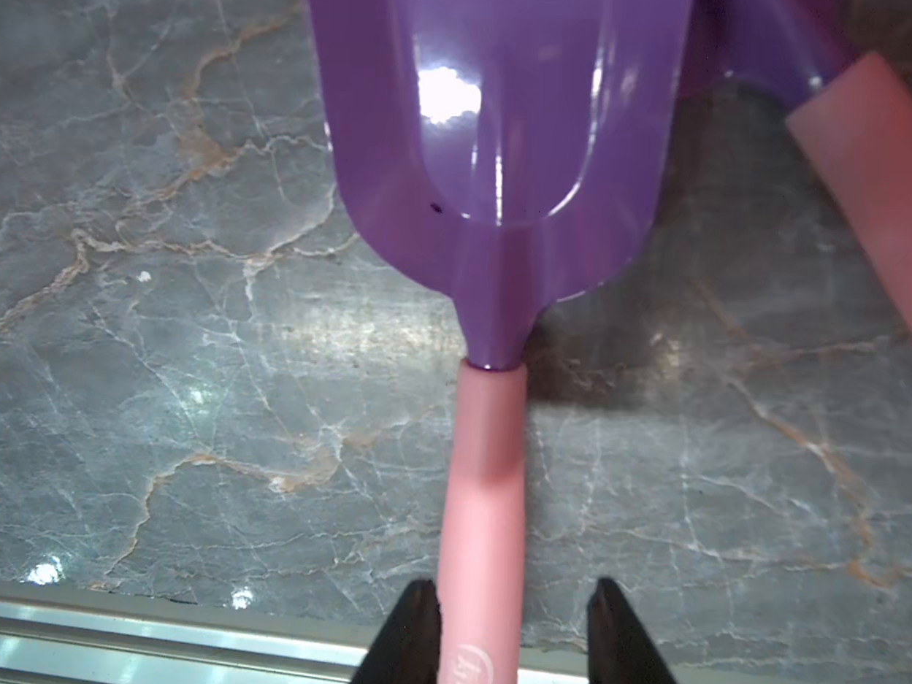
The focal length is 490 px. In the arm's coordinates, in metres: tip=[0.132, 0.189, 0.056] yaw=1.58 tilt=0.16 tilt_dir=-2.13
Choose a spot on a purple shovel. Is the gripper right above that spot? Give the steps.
Purple shovel: pixel (498, 22)
Spot straight below the gripper: (527, 494)
Error right in the image ≈ -0.008 m
Error up in the image ≈ 0.099 m
Image right, in the arm's axes = (cos(yaw), sin(yaw)) = (cos(1.58), sin(1.58)) = (-0.009, 1.000)
Image up, in the arm's axes = (-sin(yaw), cos(yaw)) = (-1.000, -0.009)
Move = error right · image right + error up · image up = -0.008 · (-0.009, 1.000) + 0.099 · (-1.000, -0.009) = (-0.099, -0.009) m
New position = tip + move = (0.132, 0.189) + (-0.099, -0.009) = (0.033, 0.180) m
Distance to move = √((-0.099)² + (-0.009)²) = 0.099 m
Lined up (within 0.02 m)? 0.099 ≥ 0.02, so no
